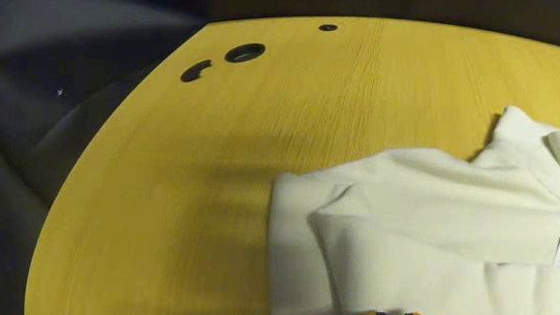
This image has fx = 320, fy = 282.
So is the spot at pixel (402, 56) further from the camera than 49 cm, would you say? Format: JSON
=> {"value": false}
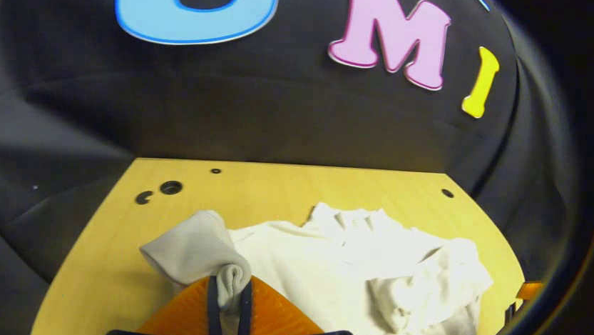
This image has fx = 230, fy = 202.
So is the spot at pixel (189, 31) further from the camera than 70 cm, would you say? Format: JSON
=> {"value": false}
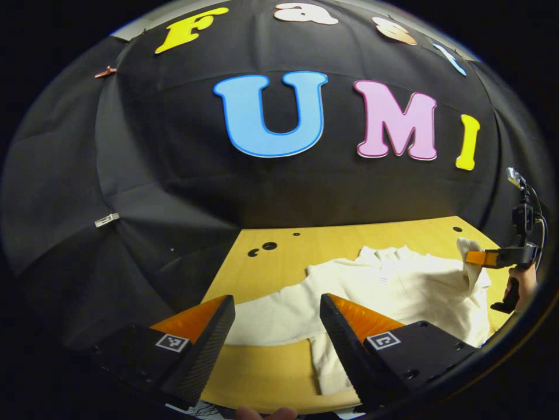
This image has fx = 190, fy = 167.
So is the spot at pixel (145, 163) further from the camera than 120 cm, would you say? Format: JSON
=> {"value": false}
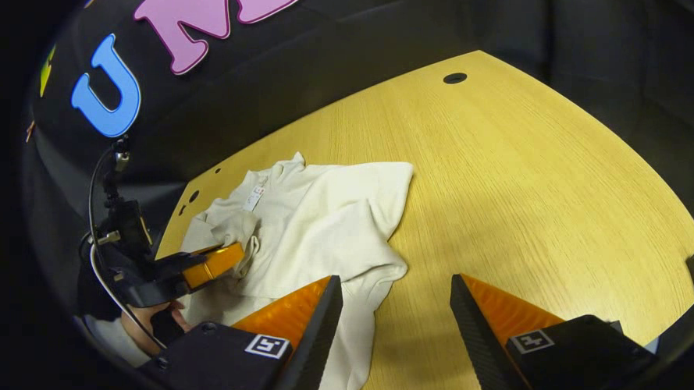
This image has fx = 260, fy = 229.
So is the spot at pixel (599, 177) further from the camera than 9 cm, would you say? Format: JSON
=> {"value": true}
